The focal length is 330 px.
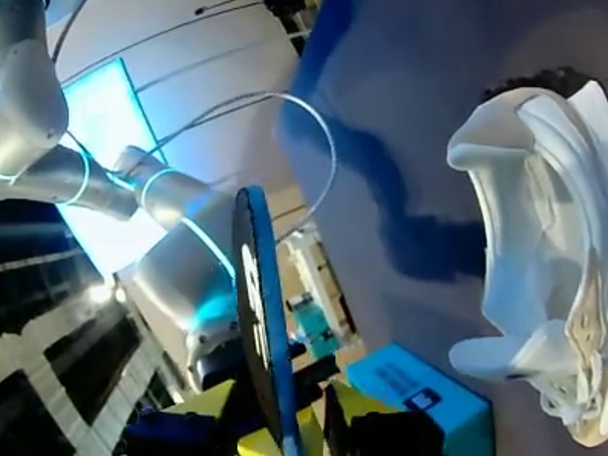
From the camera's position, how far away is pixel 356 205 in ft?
2.12

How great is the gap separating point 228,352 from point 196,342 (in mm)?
67

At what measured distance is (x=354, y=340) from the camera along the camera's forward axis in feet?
6.46

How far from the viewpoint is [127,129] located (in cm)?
138.6

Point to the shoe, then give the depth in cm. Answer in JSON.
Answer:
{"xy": [562, 254], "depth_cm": 18.6}

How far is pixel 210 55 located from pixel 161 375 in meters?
6.28

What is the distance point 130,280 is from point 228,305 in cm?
205.0

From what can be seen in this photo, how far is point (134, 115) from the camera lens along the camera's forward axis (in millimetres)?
1373

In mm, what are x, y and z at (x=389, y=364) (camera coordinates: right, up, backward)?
(188, -290, -635)

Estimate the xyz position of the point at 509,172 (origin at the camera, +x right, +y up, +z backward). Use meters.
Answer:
(0.134, 0.039, -0.179)

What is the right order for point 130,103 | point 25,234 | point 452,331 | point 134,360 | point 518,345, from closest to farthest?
point 518,345, point 452,331, point 130,103, point 25,234, point 134,360

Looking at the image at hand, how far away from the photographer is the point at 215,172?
2109 millimetres

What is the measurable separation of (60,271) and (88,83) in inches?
183.84

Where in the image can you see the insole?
(259, 329)

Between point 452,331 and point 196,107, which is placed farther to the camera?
point 196,107

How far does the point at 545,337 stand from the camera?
0.11 metres

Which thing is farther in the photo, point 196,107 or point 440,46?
point 196,107

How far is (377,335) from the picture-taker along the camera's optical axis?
839 mm

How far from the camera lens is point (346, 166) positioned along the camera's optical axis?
1.987 ft
